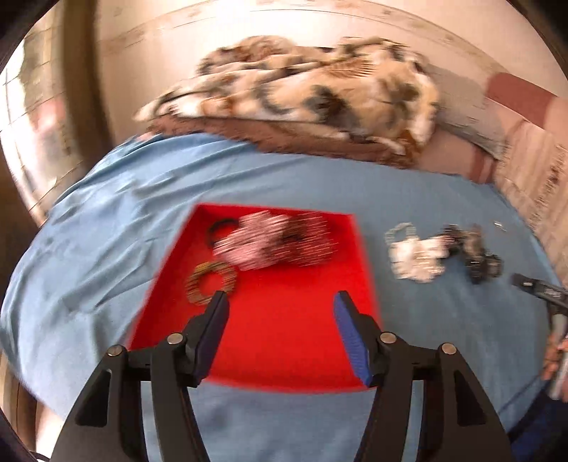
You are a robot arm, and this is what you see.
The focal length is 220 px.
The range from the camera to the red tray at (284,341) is 20.1 cm.
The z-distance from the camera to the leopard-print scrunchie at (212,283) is 24.5 cm.
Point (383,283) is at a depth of 26.1 cm.
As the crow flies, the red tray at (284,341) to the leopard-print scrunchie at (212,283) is 10.8 cm.
